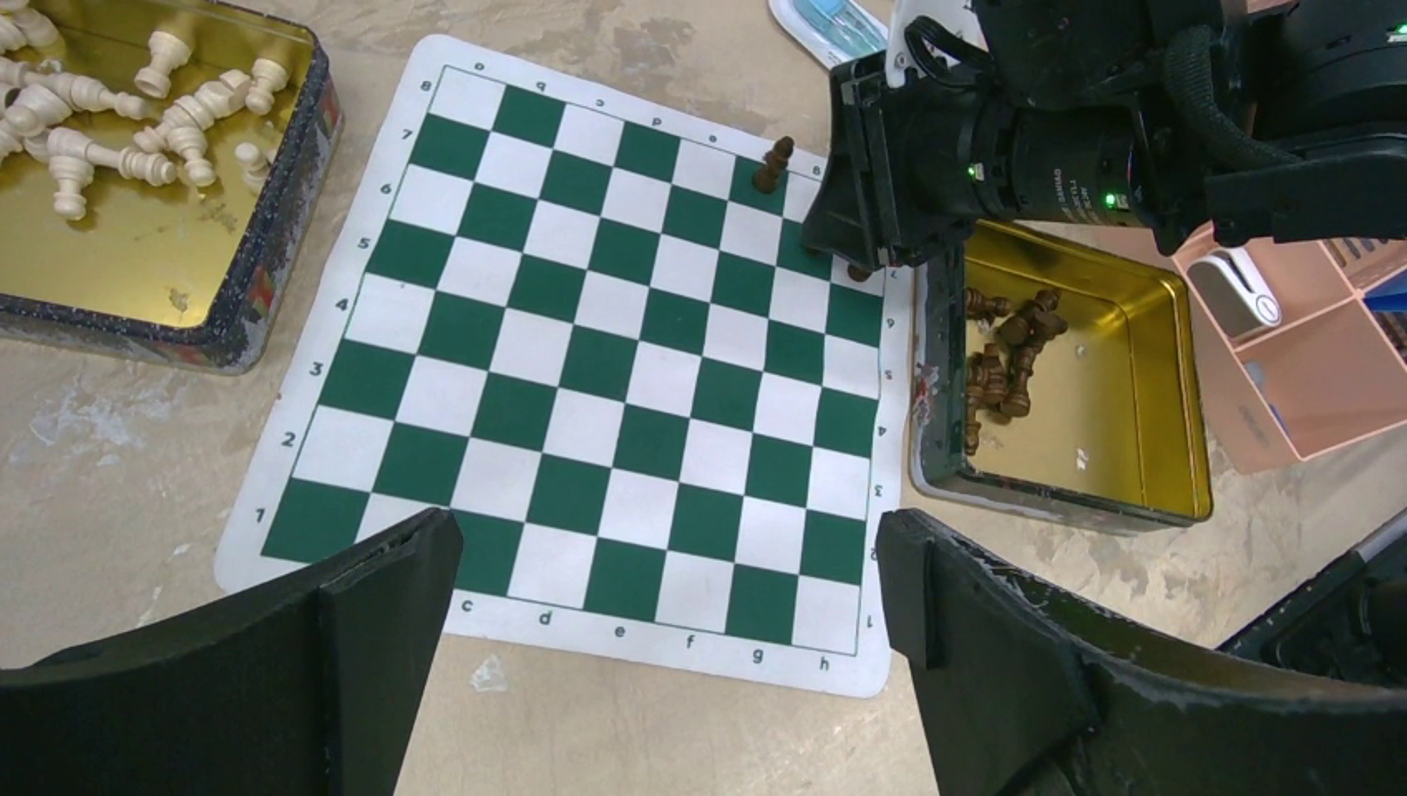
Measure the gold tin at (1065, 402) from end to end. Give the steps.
True span ≈ 17.8 cm
Edges: (1060, 520), (1074, 244)
Apparent span = √((1074 − 1060)² + (520 − 244)²) = 276 px
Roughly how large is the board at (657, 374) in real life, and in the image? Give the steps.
True span ≈ 33.2 cm
Edges: (313, 309), (903, 421)
Apparent span = √((903 − 313)² + (421 − 309)²) = 601 px
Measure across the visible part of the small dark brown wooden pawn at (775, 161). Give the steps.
True span ≈ 4.0 cm
Edges: (760, 191), (788, 136)
Apparent span = √((788 − 760)² + (191 − 136)²) = 62 px
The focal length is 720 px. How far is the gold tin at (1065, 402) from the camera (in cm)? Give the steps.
Distance = focal length × true span ÷ apparent span = 720 × 17.8 ÷ 276 = 46.4 cm
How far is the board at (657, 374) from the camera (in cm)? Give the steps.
Distance = focal length × true span ÷ apparent span = 720 × 33.2 ÷ 601 = 39.8 cm
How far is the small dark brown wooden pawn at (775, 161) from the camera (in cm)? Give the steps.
Distance = focal length × true span ÷ apparent span = 720 × 4.0 ÷ 62 = 46.5 cm
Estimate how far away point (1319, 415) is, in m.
0.493
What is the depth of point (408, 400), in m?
0.358
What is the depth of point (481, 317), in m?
0.382
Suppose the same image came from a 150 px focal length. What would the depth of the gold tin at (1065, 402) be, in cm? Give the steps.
Distance = focal length × true span ÷ apparent span = 150 × 17.8 ÷ 276 = 9.7 cm
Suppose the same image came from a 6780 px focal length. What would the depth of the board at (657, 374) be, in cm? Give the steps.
Distance = focal length × true span ÷ apparent span = 6780 × 33.2 ÷ 601 = 374.5 cm
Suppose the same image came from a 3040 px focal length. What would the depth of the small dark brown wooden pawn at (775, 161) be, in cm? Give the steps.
Distance = focal length × true span ÷ apparent span = 3040 × 4.0 ÷ 62 = 196.1 cm
